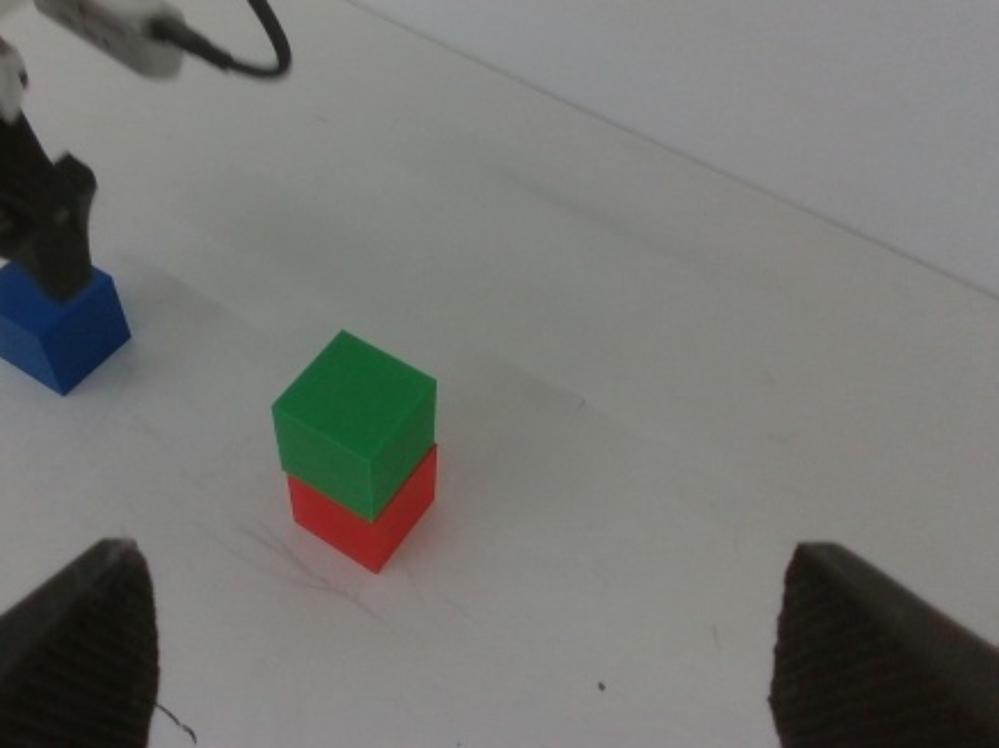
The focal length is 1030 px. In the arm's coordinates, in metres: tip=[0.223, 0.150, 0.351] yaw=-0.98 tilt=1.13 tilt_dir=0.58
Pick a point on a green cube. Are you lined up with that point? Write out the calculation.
Green cube: at (357, 406)
Spot straight below the gripper: below the image
Gap right in the image ≈ -0.025 m
Gap up in the image ≈ 0.219 m
Image right, in the arm's axes = (cos(yaw), sin(yaw)) = (cos(-0.98), sin(-0.98)) = (0.557, -0.830)
Image up, in the arm's axes = (-sin(yaw), cos(yaw)) = (0.830, 0.557)
Move = gap right * image right + gap up * image up = -0.025 * (0.557, -0.830) + 0.219 * (0.830, 0.557) = (0.168, 0.143) m
New position = tip + move = (0.223, 0.150) + (0.168, 0.143) = (0.391, 0.293) m
Length of the move = sqrt(0.168^2 + 0.143^2) = 0.221 m
Lined up (within 0.02 m)? 0.221 >= 0.02, so no
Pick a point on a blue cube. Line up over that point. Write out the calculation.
Blue cube: at (53, 337)
Spot straight below the gripper: below the image
Gap right in the image ≈ -0.180 m
Gap up in the image ≈ 0.299 m
Image right, in the arm's axes = (cos(yaw), sin(yaw)) = (cos(-0.98), sin(-0.98)) = (0.557, -0.830)
Image up, in the arm's axes = (-sin(yaw), cos(yaw)) = (0.830, 0.557)
Move = gap right * image right + gap up * image up = -0.180 * (0.557, -0.830) + 0.299 * (0.830, 0.557) = (0.148, 0.316) m
New position = tip + move = (0.223, 0.150) + (0.148, 0.316) = (0.371, 0.466) m
Length of the move = sqrt(0.148^2 + 0.316^2) = 0.349 m
Lined up before moving (within 0.02 m)? 0.349 >= 0.02, so no
